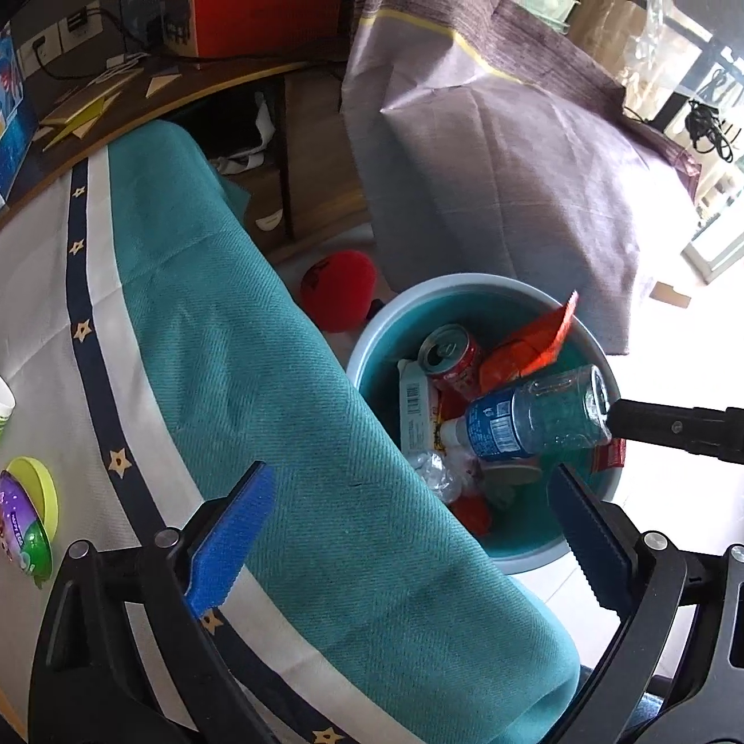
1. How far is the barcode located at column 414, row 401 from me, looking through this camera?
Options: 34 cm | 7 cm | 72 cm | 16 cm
34 cm
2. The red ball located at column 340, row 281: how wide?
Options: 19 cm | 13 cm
13 cm
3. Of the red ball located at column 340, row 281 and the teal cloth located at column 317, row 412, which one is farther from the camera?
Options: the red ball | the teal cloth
the red ball
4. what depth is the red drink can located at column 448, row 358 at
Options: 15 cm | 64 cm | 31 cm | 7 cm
31 cm
